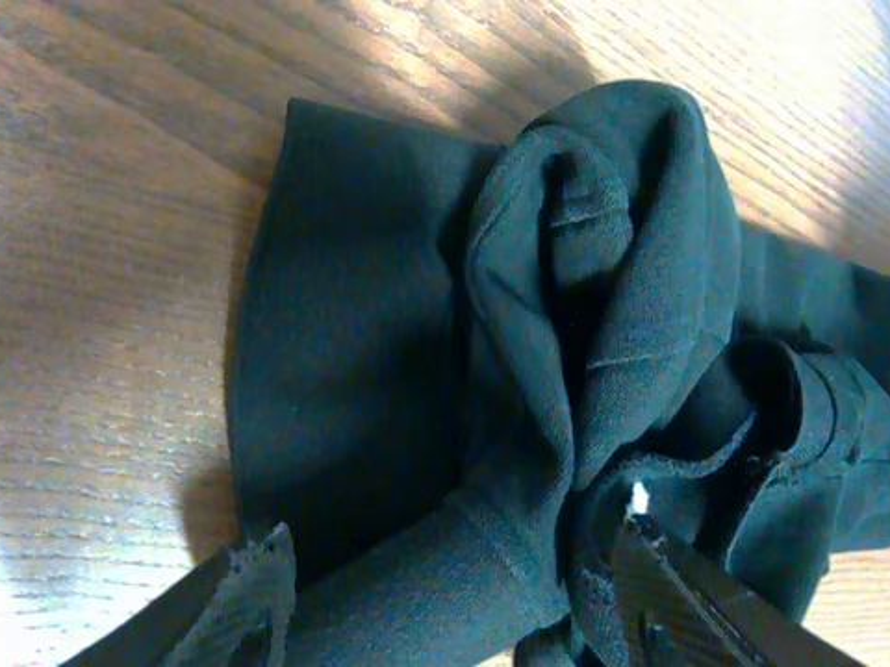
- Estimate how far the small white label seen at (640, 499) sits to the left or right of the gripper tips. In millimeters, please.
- right 50 millimeters
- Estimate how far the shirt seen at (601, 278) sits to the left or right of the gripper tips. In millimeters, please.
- right 37 millimeters
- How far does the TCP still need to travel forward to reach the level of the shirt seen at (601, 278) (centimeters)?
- approximately 6.9 centimeters
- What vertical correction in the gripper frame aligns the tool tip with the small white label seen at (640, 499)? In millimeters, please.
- down 38 millimeters
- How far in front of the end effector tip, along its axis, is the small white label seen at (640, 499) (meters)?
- approximately 0.054 meters
